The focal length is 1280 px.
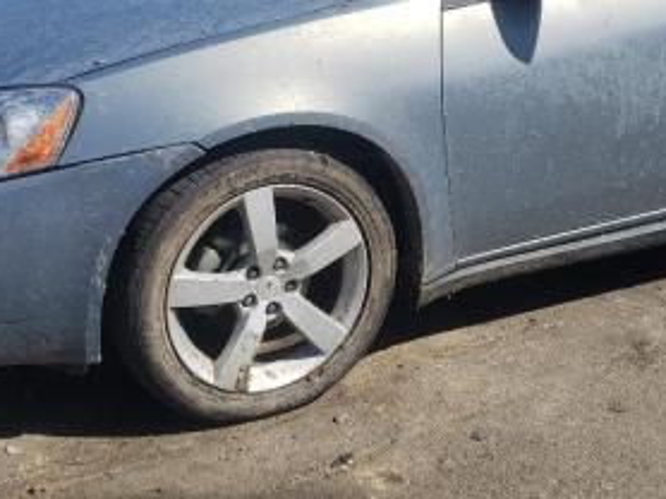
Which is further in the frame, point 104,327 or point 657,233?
point 657,233

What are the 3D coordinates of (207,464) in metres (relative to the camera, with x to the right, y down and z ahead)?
(-0.29, 0.50, 3.09)

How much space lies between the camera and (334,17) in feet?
10.3

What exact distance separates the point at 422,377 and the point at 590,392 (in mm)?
447

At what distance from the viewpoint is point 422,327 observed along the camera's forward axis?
3.80m

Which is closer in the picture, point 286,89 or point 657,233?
point 286,89

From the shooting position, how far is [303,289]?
3.27 metres

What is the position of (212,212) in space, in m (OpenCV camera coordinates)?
(-0.28, -0.09, 3.04)

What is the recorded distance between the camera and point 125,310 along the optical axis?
305cm

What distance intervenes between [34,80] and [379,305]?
1.04m

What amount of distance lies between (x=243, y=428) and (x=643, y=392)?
3.42 feet

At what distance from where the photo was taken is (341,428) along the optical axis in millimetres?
3248

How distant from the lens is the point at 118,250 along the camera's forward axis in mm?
3034

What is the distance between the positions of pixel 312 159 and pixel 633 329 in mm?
1192

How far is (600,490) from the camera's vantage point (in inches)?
116

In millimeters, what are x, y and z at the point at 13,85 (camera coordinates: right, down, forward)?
(-733, -378, 2974)

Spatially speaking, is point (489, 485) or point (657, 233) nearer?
point (489, 485)

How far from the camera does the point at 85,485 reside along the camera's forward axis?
119 inches

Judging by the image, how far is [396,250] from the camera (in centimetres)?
337

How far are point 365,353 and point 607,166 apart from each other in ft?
2.74

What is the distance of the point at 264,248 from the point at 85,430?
64 centimetres
